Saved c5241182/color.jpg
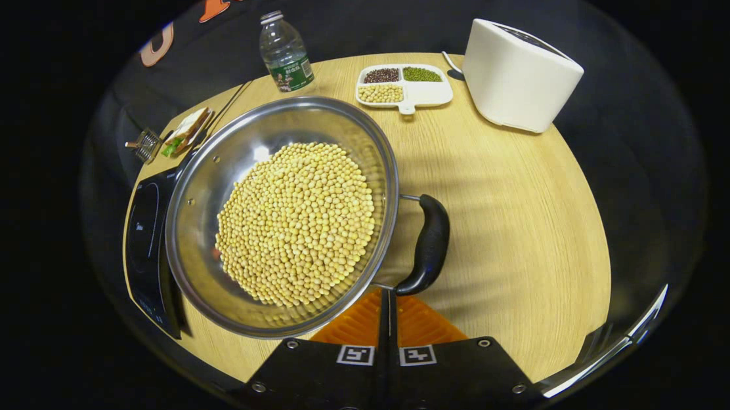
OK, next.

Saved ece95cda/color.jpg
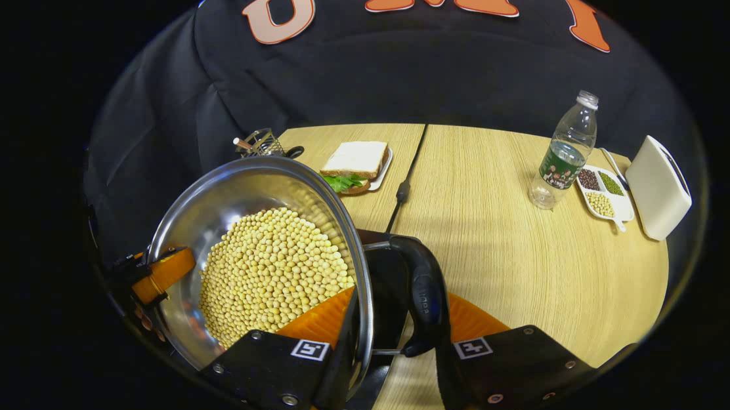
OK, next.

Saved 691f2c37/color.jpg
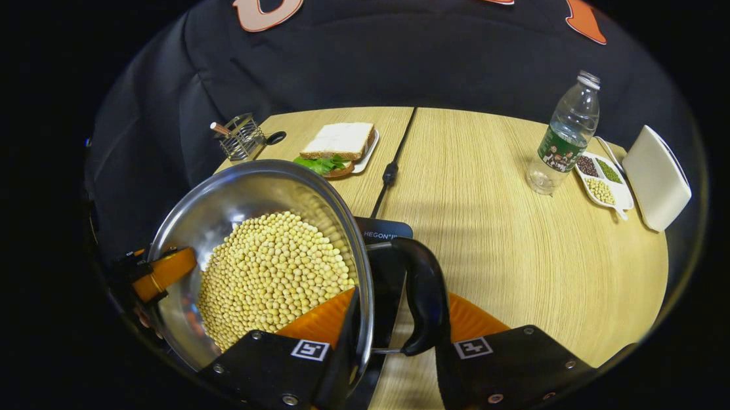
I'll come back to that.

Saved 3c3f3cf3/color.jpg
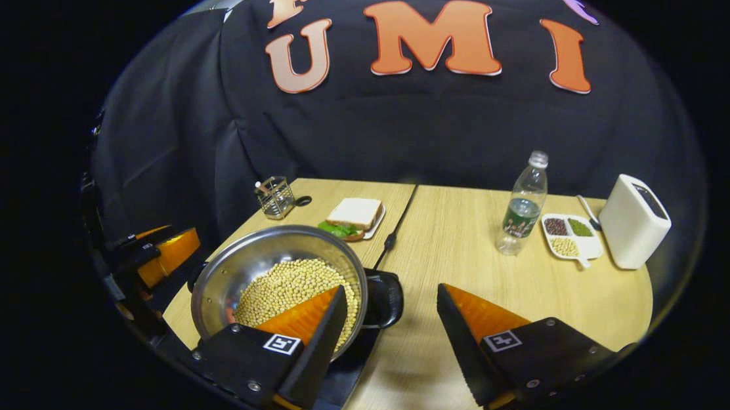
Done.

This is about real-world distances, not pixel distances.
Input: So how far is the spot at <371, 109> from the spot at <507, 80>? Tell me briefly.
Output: It's about 40.7 cm.
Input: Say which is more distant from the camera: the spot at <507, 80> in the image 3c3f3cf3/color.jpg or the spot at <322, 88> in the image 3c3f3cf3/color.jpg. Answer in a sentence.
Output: The farther one is the spot at <322, 88> in the image 3c3f3cf3/color.jpg.
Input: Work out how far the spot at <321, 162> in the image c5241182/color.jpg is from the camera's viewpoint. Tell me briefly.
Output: Its depth is about 23.6 cm.
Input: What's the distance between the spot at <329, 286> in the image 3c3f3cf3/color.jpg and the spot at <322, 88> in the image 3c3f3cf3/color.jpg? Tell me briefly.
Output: roughly 61.0 cm
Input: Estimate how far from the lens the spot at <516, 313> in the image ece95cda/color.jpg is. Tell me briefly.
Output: Depth: 16.9 cm.
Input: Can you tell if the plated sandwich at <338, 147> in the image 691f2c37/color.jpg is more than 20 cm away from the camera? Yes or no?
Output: yes
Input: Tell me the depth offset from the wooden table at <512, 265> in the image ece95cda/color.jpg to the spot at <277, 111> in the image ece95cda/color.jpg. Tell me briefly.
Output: My estimate is 39.1 cm.
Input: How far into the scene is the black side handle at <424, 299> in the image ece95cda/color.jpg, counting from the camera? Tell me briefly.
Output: Roughly 10.1 cm.
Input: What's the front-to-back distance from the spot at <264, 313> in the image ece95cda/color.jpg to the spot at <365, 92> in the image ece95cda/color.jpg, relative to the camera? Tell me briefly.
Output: Looks like 34.0 cm.
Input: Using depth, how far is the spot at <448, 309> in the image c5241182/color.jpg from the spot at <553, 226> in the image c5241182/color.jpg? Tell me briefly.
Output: I'd say 15.8 cm.
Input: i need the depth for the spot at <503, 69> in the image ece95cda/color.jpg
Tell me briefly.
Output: It's roughly 32.1 cm from the lens.
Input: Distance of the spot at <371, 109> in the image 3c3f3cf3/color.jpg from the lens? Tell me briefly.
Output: Approximately 55.6 cm.
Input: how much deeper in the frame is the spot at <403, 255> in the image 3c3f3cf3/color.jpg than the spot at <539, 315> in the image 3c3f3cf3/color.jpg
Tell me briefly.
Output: Estimated 19.6 cm.
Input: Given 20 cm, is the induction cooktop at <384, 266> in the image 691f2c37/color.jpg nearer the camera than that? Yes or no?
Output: yes
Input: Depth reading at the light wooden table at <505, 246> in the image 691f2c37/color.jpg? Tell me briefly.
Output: Looks like 20.8 cm.
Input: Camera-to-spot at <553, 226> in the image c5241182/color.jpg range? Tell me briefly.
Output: About 16.4 cm.
